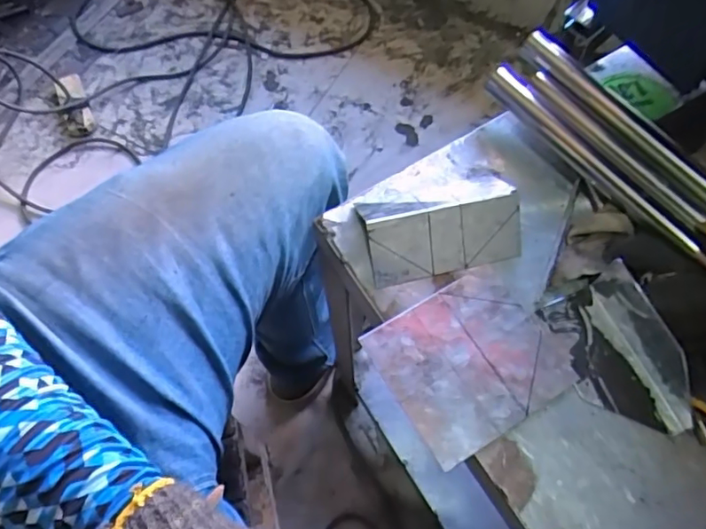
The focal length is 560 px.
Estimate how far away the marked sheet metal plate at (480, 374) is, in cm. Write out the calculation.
Edge pixels: (424, 442), (576, 339)
True span ≈ 11.3 cm
Span in pixels = sqrt((576 - 424)^2 + (442 - 339)^2) = 184 px
Depth = focal length * true span / span in pixels = 560 * 11.3 / 184 = 34.4 cm
